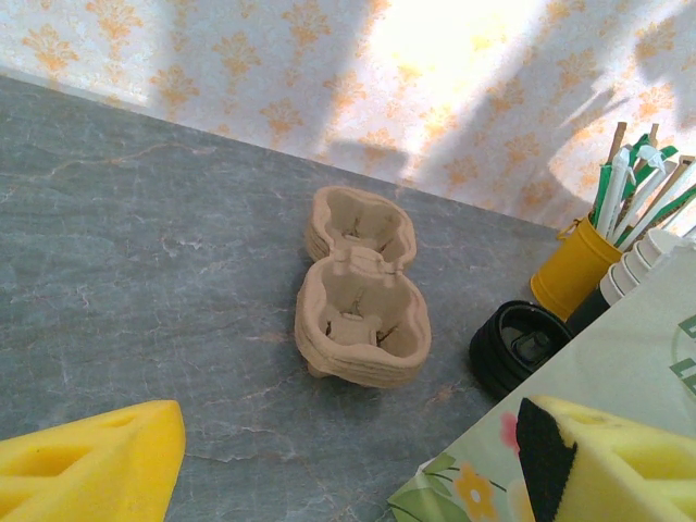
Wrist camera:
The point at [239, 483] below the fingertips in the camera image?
yes

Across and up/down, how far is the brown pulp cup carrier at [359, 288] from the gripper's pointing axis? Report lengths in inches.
0.4 inches right and 4.4 inches down

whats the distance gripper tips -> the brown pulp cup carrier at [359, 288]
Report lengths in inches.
about 11.1 inches

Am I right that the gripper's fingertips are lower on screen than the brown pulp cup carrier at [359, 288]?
yes

